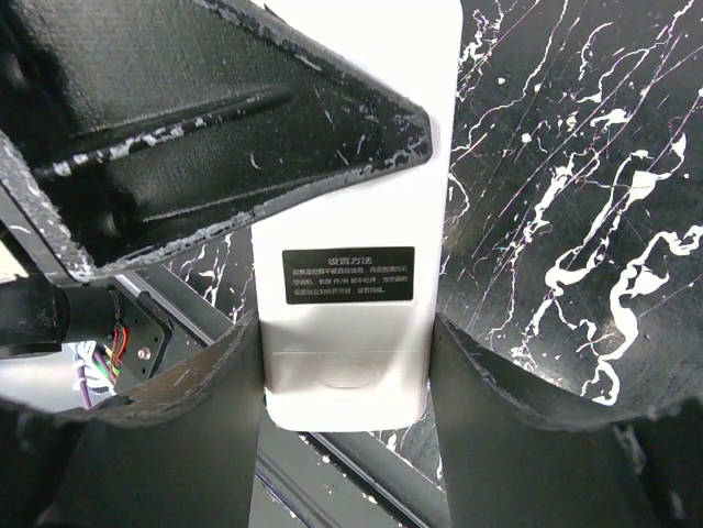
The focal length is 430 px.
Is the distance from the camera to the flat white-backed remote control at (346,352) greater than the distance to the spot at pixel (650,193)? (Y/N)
N
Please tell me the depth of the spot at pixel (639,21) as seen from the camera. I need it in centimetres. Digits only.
27.6
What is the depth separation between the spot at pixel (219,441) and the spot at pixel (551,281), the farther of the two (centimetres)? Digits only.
20.5
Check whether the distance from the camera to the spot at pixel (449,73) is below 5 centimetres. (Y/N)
N
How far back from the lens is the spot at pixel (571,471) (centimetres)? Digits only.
5.5
